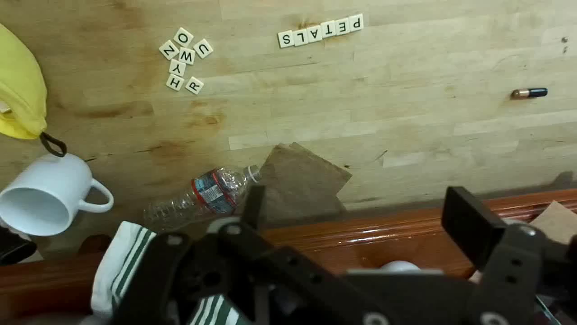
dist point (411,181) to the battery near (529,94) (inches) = 8.8
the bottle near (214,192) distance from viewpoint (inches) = 19.5
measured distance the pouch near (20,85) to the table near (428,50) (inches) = 20.7
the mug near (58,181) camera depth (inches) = 16.8
